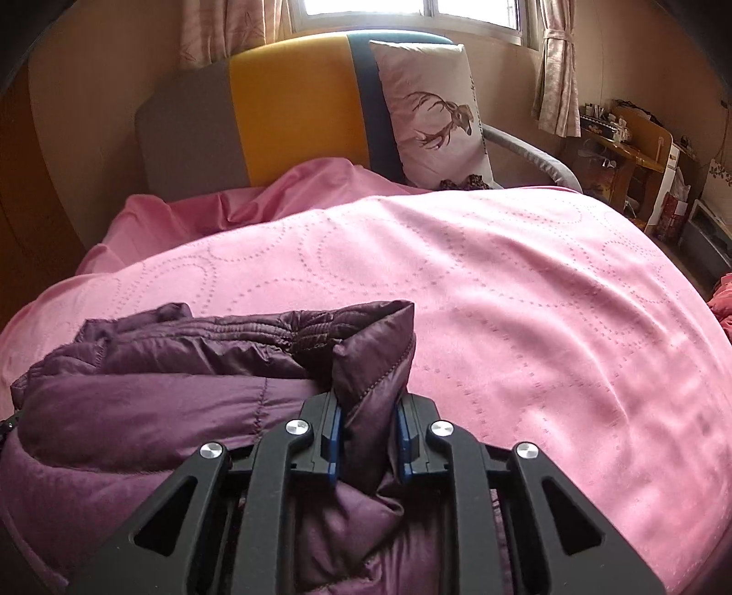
- Tell me the distance from the viewpoint to the surface at (443, 440). (in meters)
- 0.074 m.
- Please tell me the depth of the surface at (179, 137) as seen from the camera. (in meters)
- 0.645 m.
- Depth reading at the surface at (287, 170) in meters?
- 0.785 m.
- Is it the surface at (396, 69) or the surface at (312, 273) that's closer to the camera?
- The surface at (312, 273).
- How far apart are the surface at (396, 69) and the surface at (312, 273) in real space, point to point in meters?
- 0.735 m.
- Say whether the surface at (360, 448) is located less than 0.05 m from the camera that shot this. Write 1 for yes and 0 for no.
- 0
- distance from camera to the surface at (233, 430) in meters?
- 0.106 m.
